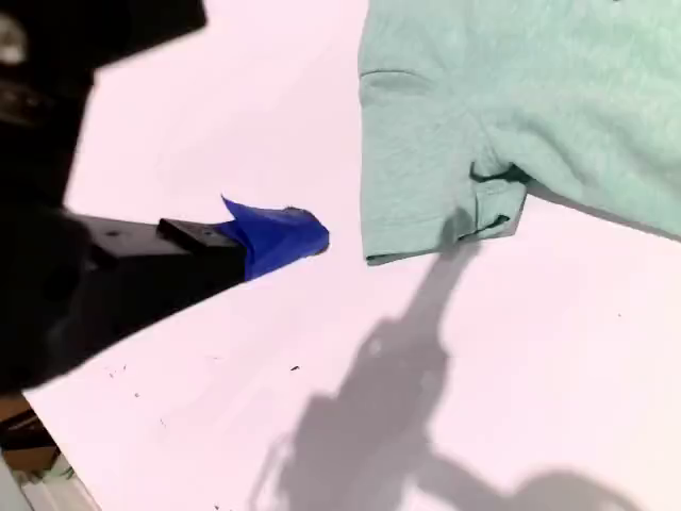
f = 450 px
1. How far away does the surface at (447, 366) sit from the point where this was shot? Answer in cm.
That's 16.5 cm.
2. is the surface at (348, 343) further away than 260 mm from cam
no
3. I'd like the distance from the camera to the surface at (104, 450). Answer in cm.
Around 28.0 cm.
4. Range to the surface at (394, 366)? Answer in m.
Around 0.176 m.
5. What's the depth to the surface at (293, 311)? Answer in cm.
Around 21.3 cm.
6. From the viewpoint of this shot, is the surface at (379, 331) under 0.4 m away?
yes
